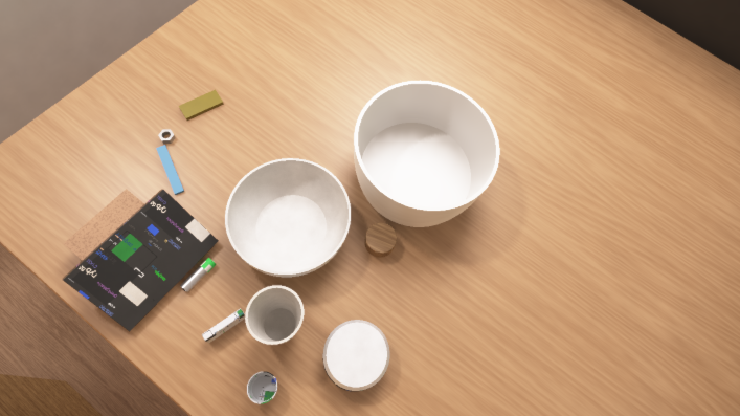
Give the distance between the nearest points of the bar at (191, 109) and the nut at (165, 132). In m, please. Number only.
0.03
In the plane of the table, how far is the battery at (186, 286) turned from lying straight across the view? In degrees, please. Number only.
51
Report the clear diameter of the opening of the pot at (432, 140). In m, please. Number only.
0.20
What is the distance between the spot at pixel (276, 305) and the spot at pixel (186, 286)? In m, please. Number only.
0.12
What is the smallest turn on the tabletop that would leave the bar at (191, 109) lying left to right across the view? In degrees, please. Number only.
34
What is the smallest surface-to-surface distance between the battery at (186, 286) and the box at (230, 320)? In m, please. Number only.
0.06
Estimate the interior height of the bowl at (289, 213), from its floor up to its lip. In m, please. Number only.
0.06
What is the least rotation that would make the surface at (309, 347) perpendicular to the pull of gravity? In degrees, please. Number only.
0
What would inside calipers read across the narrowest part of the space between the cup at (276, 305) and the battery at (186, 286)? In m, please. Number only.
0.10
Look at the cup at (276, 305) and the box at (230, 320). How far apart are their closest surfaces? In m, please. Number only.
0.02
